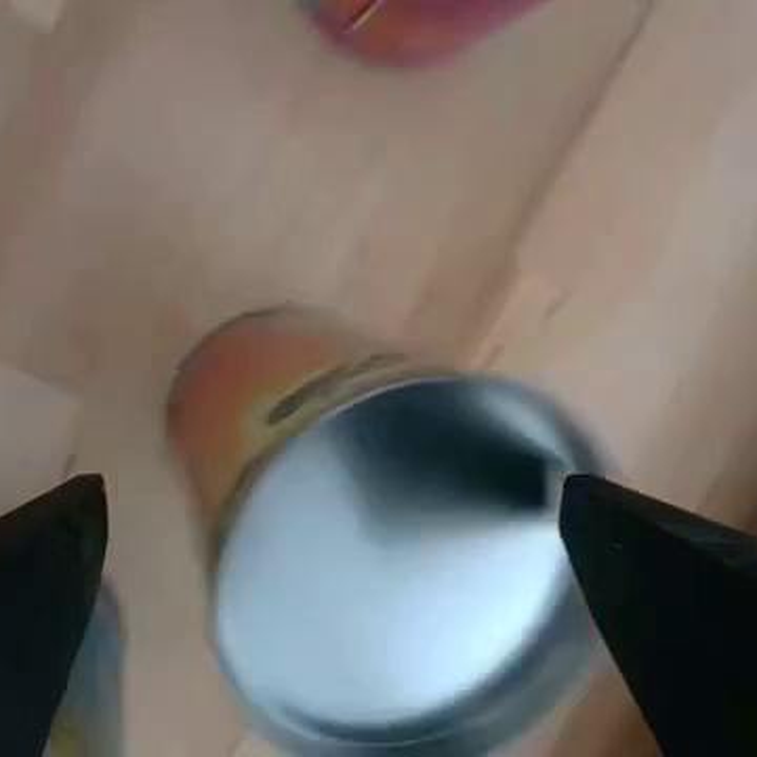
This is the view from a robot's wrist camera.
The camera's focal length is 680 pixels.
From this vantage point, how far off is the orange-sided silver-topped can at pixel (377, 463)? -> 10.6 cm.
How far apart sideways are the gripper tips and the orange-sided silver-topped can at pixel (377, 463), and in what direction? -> Right 0.4 cm.
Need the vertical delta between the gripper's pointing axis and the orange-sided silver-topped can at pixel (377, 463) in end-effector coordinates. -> Up 0.7 cm.
